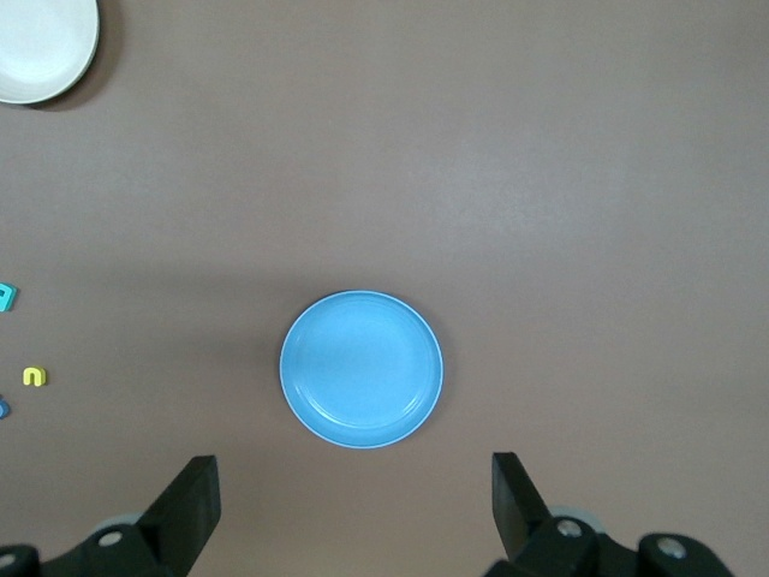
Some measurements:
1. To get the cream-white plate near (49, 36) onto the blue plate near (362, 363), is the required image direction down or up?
down
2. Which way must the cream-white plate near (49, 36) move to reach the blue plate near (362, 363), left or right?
right
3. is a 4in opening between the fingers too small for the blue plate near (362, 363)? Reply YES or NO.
YES
